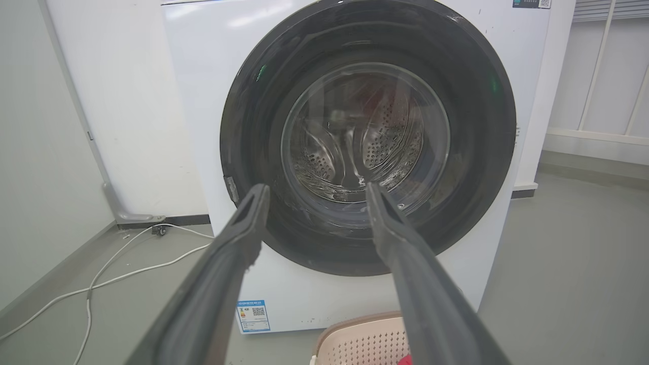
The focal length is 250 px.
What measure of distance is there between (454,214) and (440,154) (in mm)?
115

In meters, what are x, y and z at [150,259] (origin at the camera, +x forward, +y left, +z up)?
(0.960, 0.673, -0.331)

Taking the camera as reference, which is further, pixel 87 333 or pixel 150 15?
pixel 150 15

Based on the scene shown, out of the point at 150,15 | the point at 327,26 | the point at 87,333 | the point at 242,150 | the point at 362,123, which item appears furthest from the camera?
the point at 150,15

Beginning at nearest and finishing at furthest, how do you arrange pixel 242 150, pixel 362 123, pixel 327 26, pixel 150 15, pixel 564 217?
pixel 327 26 < pixel 242 150 < pixel 362 123 < pixel 150 15 < pixel 564 217

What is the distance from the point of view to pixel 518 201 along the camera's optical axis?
116.9 cm

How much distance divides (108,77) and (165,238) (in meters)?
0.68

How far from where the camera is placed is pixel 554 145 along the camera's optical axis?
1.43 metres

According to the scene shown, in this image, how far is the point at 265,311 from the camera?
58.8 centimetres

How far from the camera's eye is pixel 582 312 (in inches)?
24.81

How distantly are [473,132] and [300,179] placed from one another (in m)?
0.32

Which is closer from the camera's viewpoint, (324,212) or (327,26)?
(327,26)

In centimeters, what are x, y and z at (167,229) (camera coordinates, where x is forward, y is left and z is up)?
(114.5, 72.0, -25.0)

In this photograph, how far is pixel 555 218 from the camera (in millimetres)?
1024

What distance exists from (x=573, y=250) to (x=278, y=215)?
1063 mm

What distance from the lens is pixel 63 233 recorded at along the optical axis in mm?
861

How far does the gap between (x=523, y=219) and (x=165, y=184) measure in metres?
1.55

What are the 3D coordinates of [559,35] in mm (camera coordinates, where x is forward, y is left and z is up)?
(929, -935, 555)

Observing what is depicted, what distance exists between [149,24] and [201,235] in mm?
832

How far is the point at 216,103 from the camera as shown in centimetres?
40.5

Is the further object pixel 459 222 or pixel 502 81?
pixel 459 222

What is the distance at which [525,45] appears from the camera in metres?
0.39

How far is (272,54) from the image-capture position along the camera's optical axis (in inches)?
14.02
